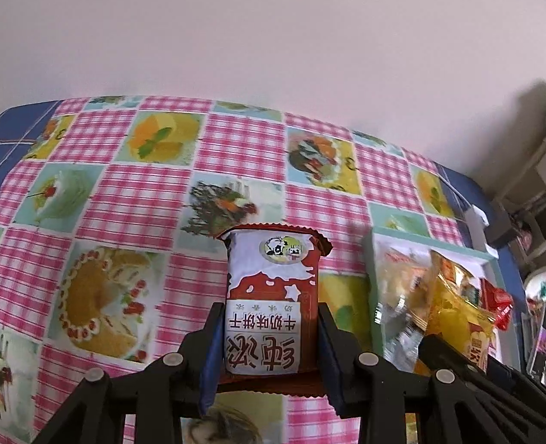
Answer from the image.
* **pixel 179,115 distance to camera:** 38.3 cm
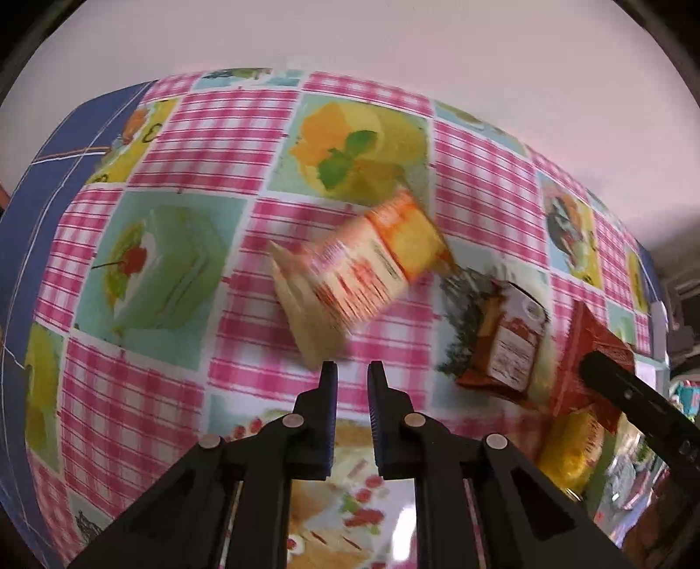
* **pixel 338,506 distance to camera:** 11.9 cm
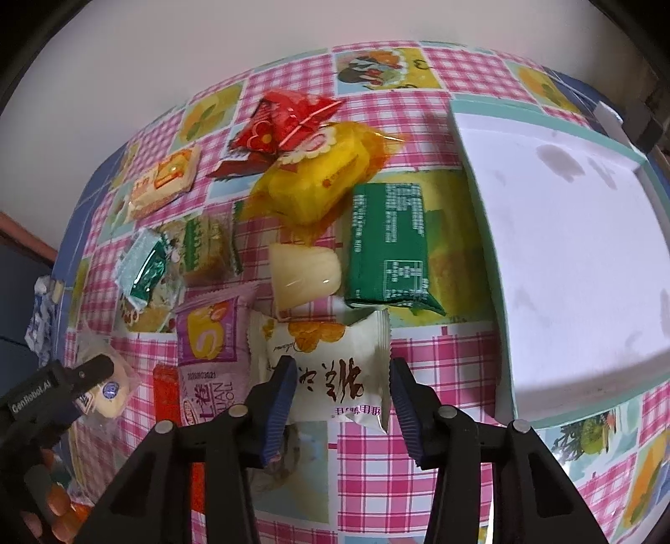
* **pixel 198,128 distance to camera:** 26.0 cm
